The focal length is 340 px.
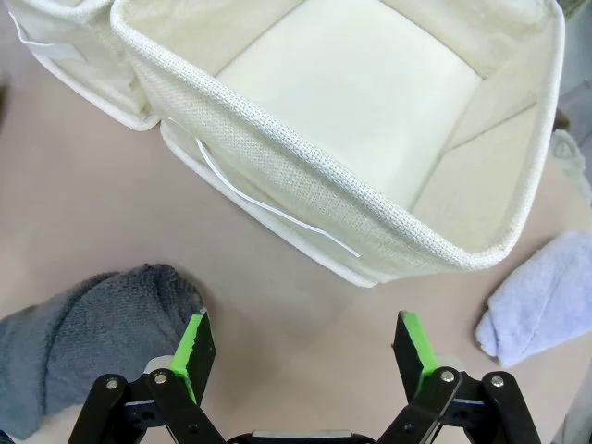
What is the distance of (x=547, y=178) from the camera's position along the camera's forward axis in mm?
307

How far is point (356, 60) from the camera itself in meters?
0.29

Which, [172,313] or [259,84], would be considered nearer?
[172,313]

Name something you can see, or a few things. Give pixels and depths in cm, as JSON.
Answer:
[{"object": "folded blue towel", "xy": [541, 296], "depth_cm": 22.4}]

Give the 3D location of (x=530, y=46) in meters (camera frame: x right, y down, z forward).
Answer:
(0.206, -0.161, 0.211)

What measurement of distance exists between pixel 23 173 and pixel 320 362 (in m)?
0.31

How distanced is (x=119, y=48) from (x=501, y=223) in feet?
0.70

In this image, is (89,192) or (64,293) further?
(89,192)

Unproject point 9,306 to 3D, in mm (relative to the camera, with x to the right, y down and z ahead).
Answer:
(-256, 69, 215)

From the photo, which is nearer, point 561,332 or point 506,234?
point 506,234

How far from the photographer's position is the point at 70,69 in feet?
0.71

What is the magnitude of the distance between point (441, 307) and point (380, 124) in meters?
0.17

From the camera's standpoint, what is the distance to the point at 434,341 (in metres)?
0.26

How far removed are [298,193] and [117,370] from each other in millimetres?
174

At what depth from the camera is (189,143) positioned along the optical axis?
0.685ft

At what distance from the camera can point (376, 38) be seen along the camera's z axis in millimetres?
295

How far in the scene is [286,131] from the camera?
0.384 feet

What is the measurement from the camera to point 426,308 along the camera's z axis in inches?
10.38
